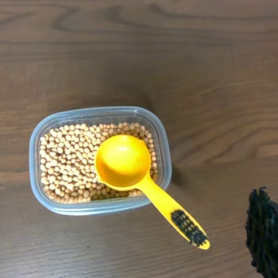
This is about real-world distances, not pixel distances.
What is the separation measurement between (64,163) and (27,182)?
0.082 m

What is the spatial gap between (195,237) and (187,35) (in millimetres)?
328

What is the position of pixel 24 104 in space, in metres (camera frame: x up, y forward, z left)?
(0.053, 0.360, 0.172)

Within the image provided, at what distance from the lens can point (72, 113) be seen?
0.293m

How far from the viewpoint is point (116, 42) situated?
412 mm

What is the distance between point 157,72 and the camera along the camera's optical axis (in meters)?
0.409

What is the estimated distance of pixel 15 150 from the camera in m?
0.340

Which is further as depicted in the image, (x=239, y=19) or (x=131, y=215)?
(x=239, y=19)

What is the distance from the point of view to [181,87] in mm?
407

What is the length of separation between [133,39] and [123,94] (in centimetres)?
10.2

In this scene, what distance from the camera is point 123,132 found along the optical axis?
32.0 cm

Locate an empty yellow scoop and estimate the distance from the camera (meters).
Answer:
(123, 161), 0.295 meters

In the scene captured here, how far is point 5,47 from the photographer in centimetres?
37.9

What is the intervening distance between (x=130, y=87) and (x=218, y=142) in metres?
0.159

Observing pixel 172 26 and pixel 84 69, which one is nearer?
pixel 84 69

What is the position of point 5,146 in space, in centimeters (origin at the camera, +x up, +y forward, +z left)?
(-1.1, 33.9, 19.1)

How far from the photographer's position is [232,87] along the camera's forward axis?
42.1 centimetres

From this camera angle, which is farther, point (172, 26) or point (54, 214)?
point (172, 26)

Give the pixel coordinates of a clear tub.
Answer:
[34, 167]
